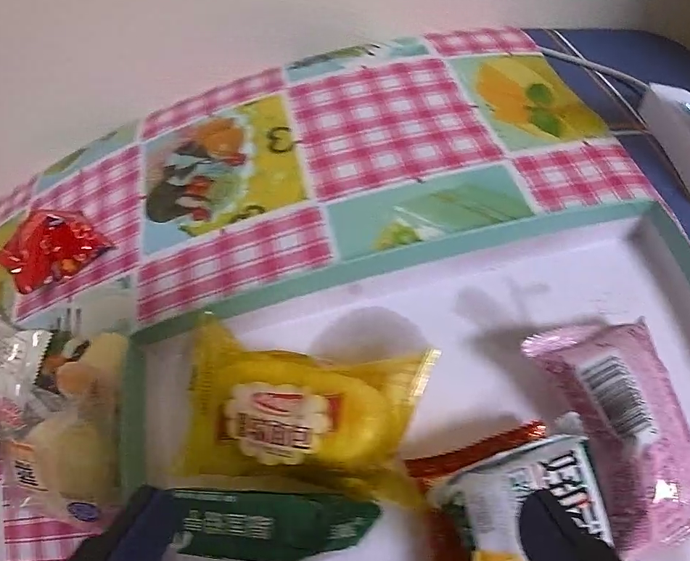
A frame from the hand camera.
What's the range from the camera to the spot at pixel x=208, y=226, in centimetres? Digits only. 27.9
hey which is further back, the spot at pixel x=454, y=39 or the spot at pixel x=156, y=1 spot at pixel x=454, y=39
From the camera's point of view, is the spot at pixel x=405, y=420 more than 20 cm away? Answer yes or no. No
Could you tell me how far apart the spot at pixel x=93, y=178 and the spot at pixel x=208, y=226 really are, in centimetres? Digits only. 14.1
So how far away from us is the spot at pixel x=650, y=285 in this picture, in centimetres? Digits only. 20.2
